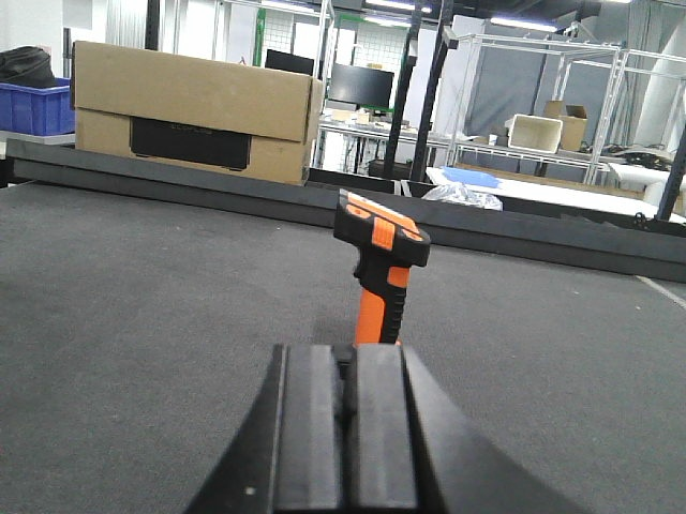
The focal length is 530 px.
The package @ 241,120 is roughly 22 centimeters across.
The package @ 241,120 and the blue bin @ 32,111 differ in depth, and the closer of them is the package.
